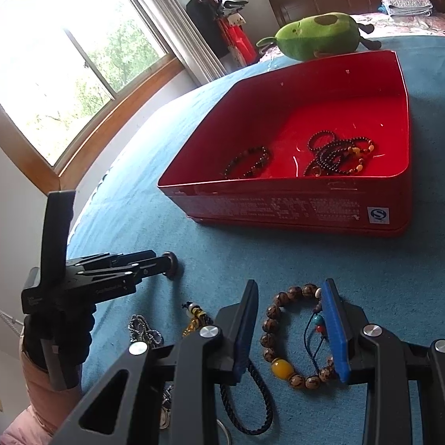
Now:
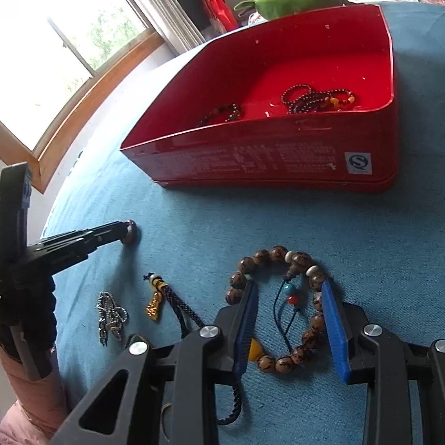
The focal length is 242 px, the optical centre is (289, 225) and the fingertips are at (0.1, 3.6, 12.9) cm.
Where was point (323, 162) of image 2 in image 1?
[348, 214]
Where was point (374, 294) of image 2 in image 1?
[388, 324]
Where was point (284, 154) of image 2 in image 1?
[316, 206]
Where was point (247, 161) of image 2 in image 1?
[282, 209]
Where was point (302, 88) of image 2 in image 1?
[326, 134]
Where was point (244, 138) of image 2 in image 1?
[281, 191]
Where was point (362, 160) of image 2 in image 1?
[381, 213]
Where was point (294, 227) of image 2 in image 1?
[322, 267]
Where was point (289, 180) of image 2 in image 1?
[318, 226]
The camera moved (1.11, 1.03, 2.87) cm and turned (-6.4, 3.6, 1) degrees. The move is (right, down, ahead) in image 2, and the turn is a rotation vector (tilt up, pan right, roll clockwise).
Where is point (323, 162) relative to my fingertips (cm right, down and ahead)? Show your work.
Match in image 1: (348, 214)
Lens distortion: small
Corrected for the turn = (348, 214) rotated by (6.4, -3.6, -1) degrees = (332, 186)
Disparity in y = 186 - 162 = 24 px
Pixels from centre = 186 - 225 = -39 px
Depth = (focal length * move down - pixels from centre * move ahead) / disparity = (242 * 1.03 - (-39) * 2.87) / 24 = (249.26 - (-111.93)) / 24 = 361.19 / 24 = 15.0 cm
Right of the camera = (x - centre x) * depth / focal length = (323 - 289) * 15.0 / 242 = 2.1 cm
Down from the camera = (y - centre y) * depth / focal length = (162 - 225) * 15.0 / 242 = -3.9 cm
From the fingertips = (right, down, depth) - fingertips = (2.1, -3.9, 15.0) - (0.1, 3.6, 12.9) = (2.0, -7.5, 2.1) cm
Is that point where the fingertips would close? no
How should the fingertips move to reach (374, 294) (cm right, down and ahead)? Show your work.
Match in image 1: (388, 324)
Lens distortion: too large to triangulate
Estimated depth ≈ 12.7 cm
Right of the camera ≈ 4.8 cm
Down from the camera ≈ 3.9 cm
From the fingertips = (right, down, depth) - fingertips = (4.8, 3.9, 12.7) - (0.1, 3.6, 12.9) = (4.7, 0.3, -0.2) cm
Is that point where the fingertips would close? maybe
